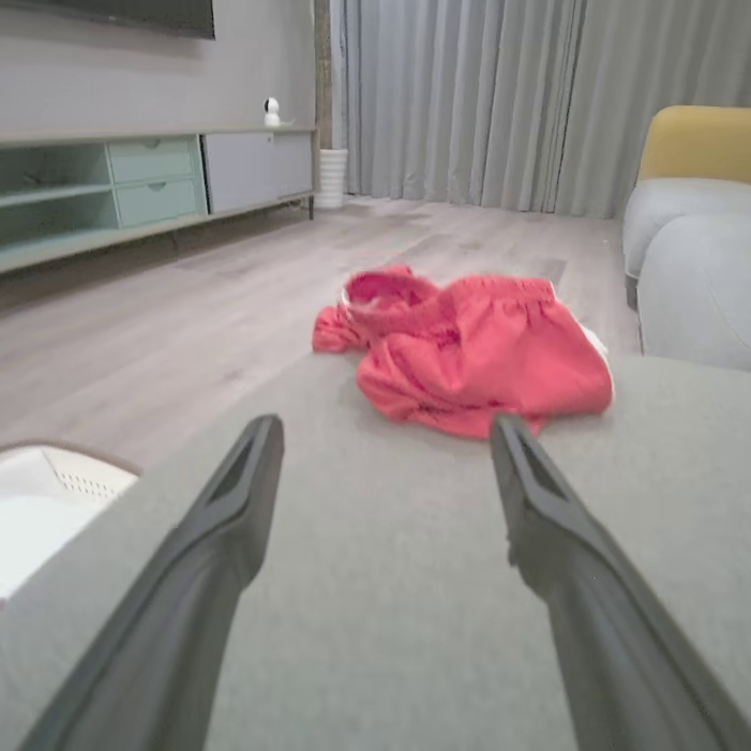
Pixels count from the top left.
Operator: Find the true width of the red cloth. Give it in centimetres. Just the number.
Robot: 11.3
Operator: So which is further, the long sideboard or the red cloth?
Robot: long sideboard
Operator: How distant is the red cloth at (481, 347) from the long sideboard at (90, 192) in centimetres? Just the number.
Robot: 196.4
